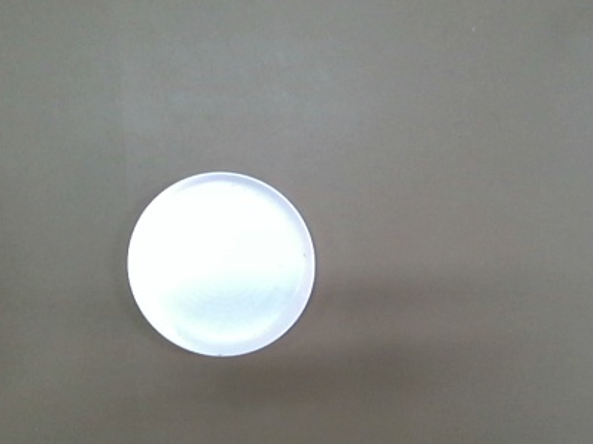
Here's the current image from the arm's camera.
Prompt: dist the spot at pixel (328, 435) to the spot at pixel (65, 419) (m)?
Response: approximately 0.28 m

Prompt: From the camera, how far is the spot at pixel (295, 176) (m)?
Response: approximately 0.58 m

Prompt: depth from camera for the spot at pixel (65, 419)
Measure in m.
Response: approximately 0.59 m

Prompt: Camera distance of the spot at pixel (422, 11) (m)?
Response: approximately 0.58 m

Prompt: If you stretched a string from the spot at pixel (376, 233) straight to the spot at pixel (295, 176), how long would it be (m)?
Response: approximately 0.10 m

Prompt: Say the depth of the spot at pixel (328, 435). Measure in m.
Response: approximately 0.60 m

